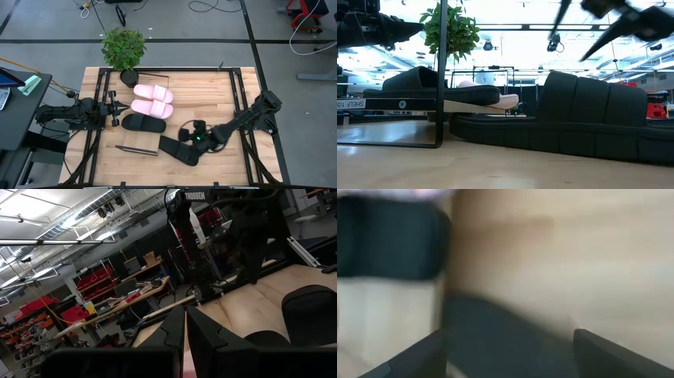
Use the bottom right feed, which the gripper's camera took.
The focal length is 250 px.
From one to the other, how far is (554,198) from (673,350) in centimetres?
15.6

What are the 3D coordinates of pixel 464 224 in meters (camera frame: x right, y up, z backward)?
(-0.047, 0.066, -0.290)

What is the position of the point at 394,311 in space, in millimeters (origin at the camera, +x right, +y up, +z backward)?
(-125, -32, -279)

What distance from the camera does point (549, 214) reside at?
23.8cm

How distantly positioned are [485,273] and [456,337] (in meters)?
0.077

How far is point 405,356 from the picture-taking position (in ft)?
0.246

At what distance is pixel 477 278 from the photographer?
0.916ft

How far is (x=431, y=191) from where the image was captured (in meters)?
0.227

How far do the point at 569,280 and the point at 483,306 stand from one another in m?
0.091

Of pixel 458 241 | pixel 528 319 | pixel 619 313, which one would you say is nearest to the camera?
pixel 619 313

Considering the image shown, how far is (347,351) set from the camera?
1.083 feet

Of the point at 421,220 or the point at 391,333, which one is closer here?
the point at 421,220

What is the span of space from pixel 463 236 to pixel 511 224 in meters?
0.062

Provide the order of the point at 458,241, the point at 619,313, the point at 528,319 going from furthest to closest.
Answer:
the point at 458,241 → the point at 528,319 → the point at 619,313

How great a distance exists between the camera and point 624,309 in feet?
0.667

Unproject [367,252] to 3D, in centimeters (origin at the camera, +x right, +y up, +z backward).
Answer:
(-14.8, 3.3, -26.4)

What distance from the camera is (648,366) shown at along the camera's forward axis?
74 millimetres

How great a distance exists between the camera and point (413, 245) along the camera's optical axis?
0.224 meters

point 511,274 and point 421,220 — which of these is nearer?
point 421,220

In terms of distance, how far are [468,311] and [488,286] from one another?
3.4cm

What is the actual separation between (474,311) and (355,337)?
0.597 ft

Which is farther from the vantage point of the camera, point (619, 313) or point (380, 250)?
point (380, 250)

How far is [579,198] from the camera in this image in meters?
0.224
